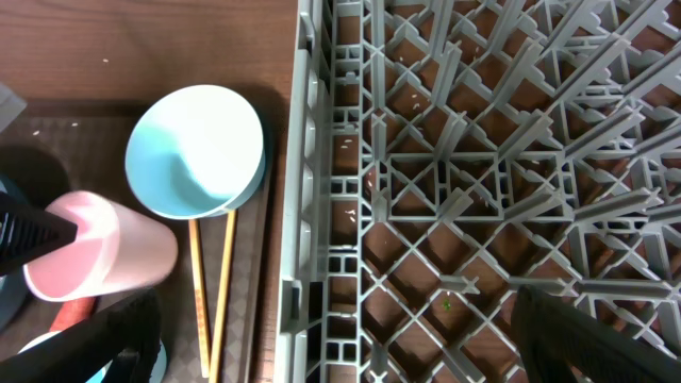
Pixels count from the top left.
Query: Align with the light-blue bowl at (195, 153): left or right?
Result: left
Query: In this picture, how far from the camera is the light-blue bowl at (195, 153)? Use cm.
Result: 33.1 cm
